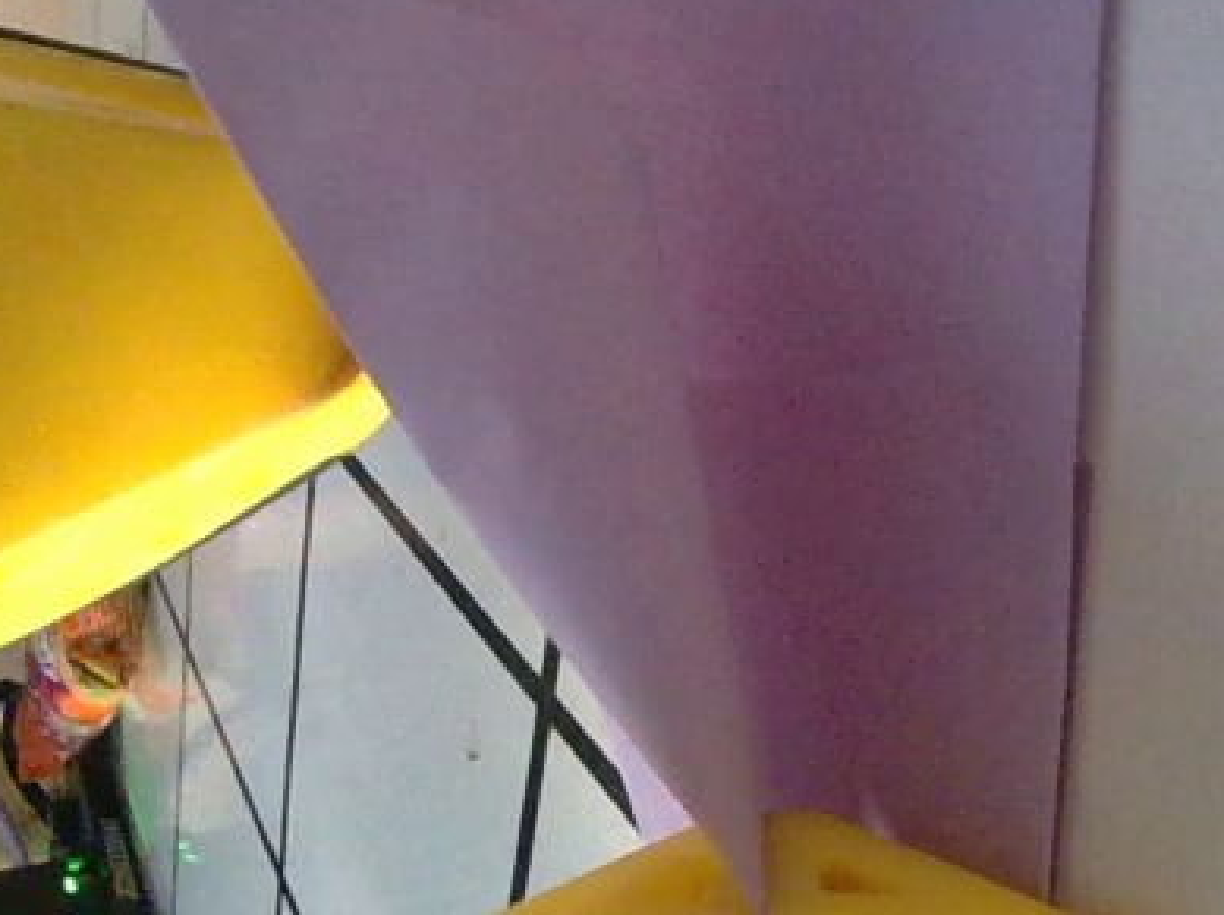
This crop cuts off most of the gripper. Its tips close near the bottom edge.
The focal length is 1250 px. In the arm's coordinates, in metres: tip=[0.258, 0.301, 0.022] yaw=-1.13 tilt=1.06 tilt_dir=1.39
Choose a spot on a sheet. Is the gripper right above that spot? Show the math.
Sheet: pixel (734, 130)
Where the gripper would land: (879, 857)
Error right in the image ≈ 0.007 m (as if seen from straight overhead; perspective puts the point's pixel left of the landing spot)
Error up in the image ≈ 0.055 m
Image right, in the arm's axes = (cos(yaw), sin(yaw)) = (cos(-1.13), sin(-1.13)) = (0.427, -0.904)
Image up, in the arm's axes = (-sin(yaw), cos(yaw)) = (0.904, 0.427)
Move = error right · image right + error up · image up = 0.007 · (0.427, -0.904) + 0.055 · (0.904, 0.427) = (0.053, 0.017) m
Target = tip + move = (0.258, 0.301) + (0.053, 0.017) = (0.311, 0.318) m
Length of the move = √(0.053² + 0.017²) = 0.056 m
Lined up (within 0.02 m)? 0.056 ≥ 0.02, so no
